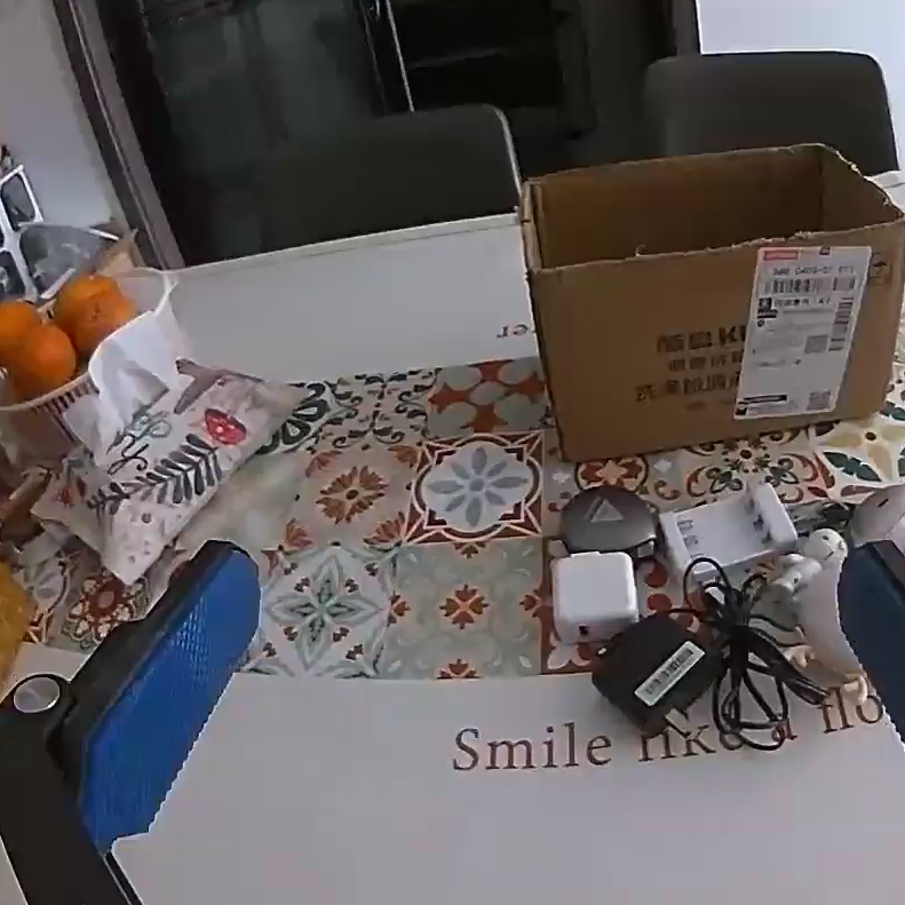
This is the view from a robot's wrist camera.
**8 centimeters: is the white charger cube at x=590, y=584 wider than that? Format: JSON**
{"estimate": false}

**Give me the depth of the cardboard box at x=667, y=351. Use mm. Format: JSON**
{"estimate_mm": 432}

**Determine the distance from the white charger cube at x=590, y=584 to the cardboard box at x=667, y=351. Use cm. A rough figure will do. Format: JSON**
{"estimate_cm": 15}

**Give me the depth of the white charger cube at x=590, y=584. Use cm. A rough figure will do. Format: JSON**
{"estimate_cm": 37}

